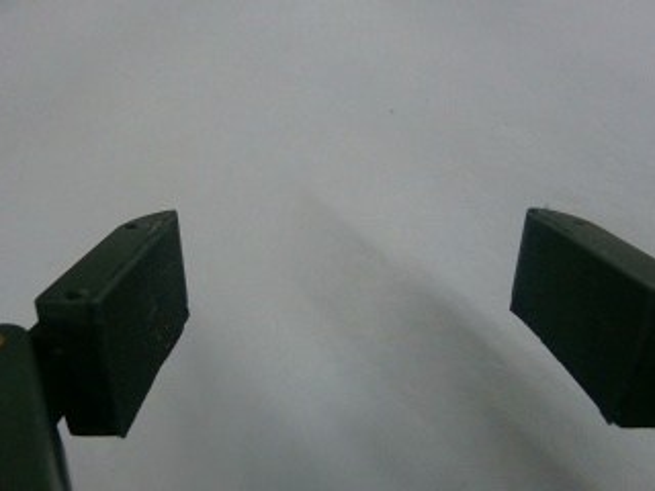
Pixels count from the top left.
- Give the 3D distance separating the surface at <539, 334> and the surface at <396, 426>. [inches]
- My estimate is 2 inches.
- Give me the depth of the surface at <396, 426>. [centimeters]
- The depth is 12 centimeters.
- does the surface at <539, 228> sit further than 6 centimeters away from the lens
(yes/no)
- yes
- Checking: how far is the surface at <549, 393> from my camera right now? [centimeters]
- That's 12 centimeters.
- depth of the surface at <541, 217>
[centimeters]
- About 10 centimeters.
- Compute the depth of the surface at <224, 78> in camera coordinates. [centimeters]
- 19 centimeters.
